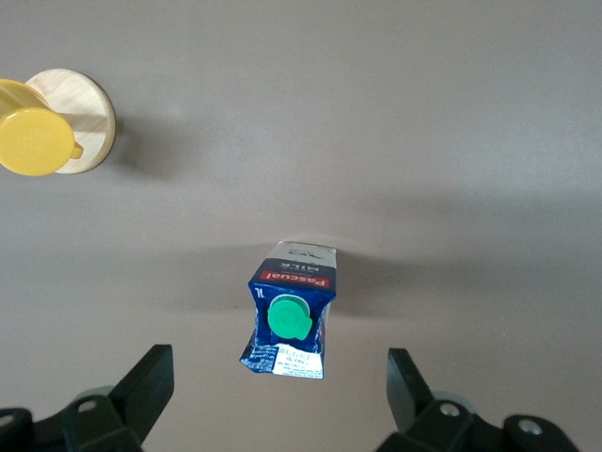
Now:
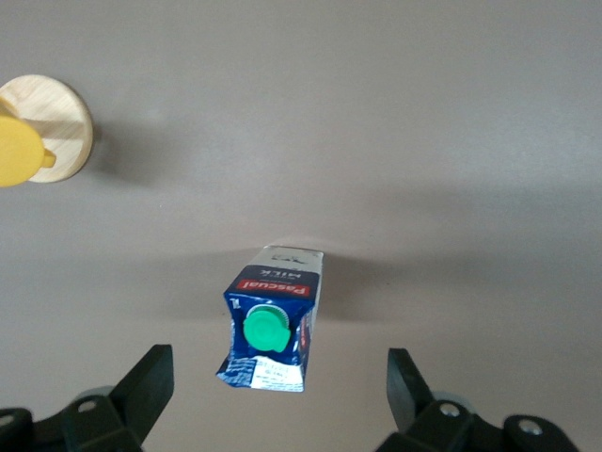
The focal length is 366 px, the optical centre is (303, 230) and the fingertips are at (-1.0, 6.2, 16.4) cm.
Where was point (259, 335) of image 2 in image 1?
[282, 323]
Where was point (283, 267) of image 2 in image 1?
[301, 261]
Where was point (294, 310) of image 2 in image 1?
[315, 301]
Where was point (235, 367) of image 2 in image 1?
[258, 354]
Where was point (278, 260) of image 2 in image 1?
[295, 254]
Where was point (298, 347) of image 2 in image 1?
[319, 335]
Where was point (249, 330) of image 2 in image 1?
[273, 319]
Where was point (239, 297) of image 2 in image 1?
[263, 286]
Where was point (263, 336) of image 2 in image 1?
[286, 324]
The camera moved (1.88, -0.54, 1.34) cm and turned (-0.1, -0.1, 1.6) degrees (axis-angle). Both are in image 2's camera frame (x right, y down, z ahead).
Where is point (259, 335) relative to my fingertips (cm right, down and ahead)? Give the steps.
Match in image 1: (282, 323)
Lens distortion: small
Corrected for the turn = (282, 323) rotated by (0.1, 0.1, -1.6) degrees = (285, 323)
Parallax in x = 285 - 259 = 26 px
Pixels from centre = 285 - 303 = -18 px
Depth = (focal length · move right - pixels from centre · move ahead) / parallax = (366 · 1.88 - (-18) · 1.34) / 26 = (688.08 - (-24.12)) / 26 = 712.2 / 26 = 27.4 cm
Right of the camera = (x - centre x) · depth / focal length = (259 - 303) · 27.4 / 366 = -3.3 cm
Down from the camera = (y - centre y) · depth / focal length = (335 - 230) · 27.4 / 366 = 7.9 cm
Offset = (right, down, depth) - fingertips = (-3.3, 7.9, 27.4) - (-1.0, 6.2, 16.4) = (-2.3, 1.7, 11.0) cm
Between the fingers? no
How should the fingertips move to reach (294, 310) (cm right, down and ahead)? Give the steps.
Match in image 1: (315, 301)
Lens distortion: small
Corrected for the turn = (315, 301) rotated by (0.1, 0.1, -1.6) degrees = (318, 300)
Parallax in x = 318 - 294 = 24 px
Pixels from centre = 318 - 303 = 15 px
Depth = (focal length · move right - pixels from centre · move ahead) / parallax = (366 · 1.88 - 15 · 1.34) / 24 = (688.08 - 20.1) / 24 = 667.98 / 24 = 27.8 cm
Right of the camera = (x - centre x) · depth / focal length = (294 - 303) · 27.8 / 366 = -0.7 cm
Down from the camera = (y - centre y) · depth / focal length = (310 - 230) · 27.8 / 366 = 6.1 cm
Offset = (right, down, depth) - fingertips = (-0.7, 6.1, 27.8) - (-1.0, 6.2, 16.4) = (0.3, -0.1, 11.4) cm
Between the fingers? no
